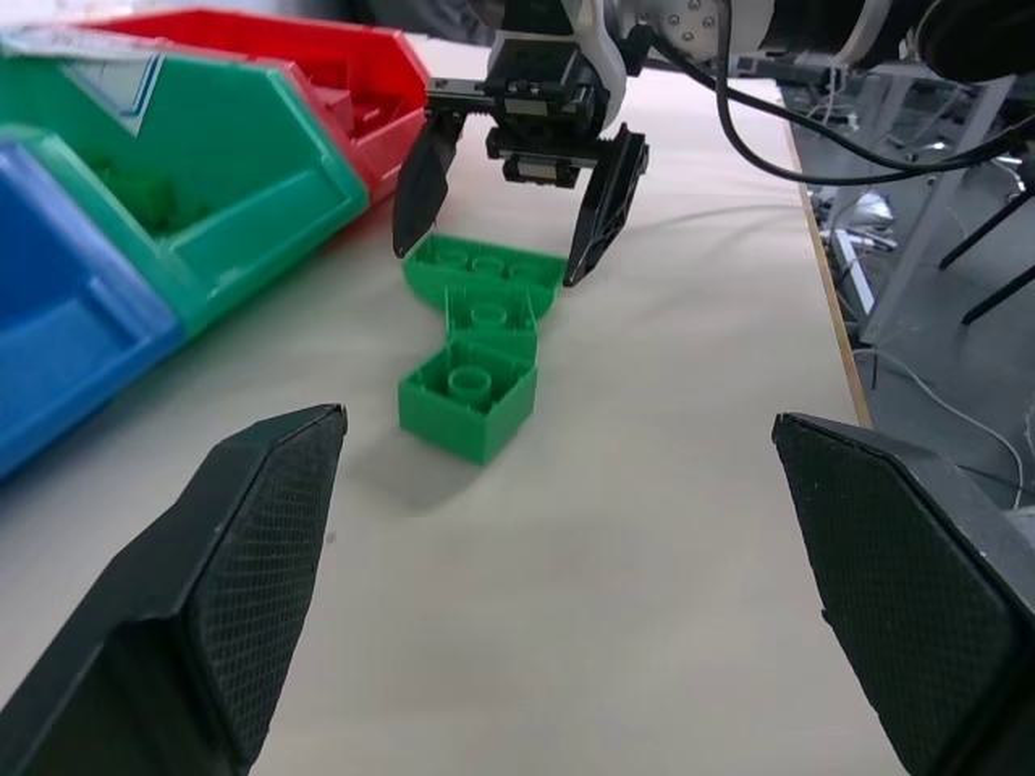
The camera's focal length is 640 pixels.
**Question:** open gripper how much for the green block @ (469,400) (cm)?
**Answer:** 3.9

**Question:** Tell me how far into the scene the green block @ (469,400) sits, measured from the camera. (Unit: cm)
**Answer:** 19.2

